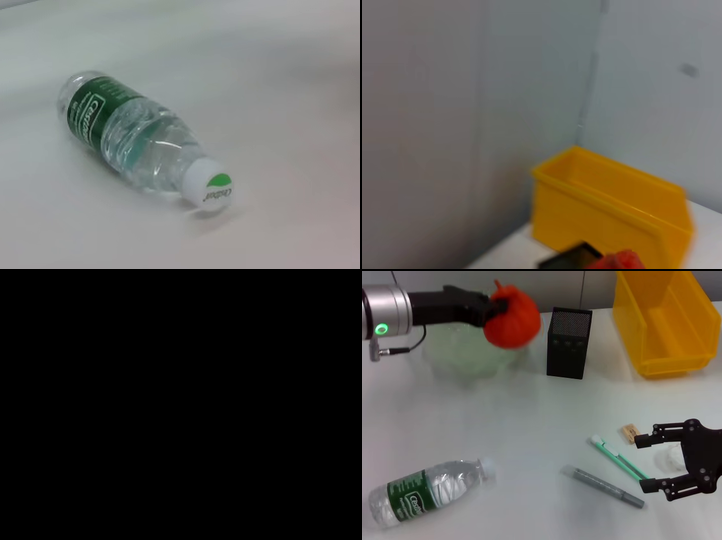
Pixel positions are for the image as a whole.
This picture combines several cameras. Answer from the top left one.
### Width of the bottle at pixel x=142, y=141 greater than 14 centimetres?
no

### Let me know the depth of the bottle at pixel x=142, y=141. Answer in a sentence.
The bottle at pixel x=142, y=141 has a depth from the camera of 17.4 inches.

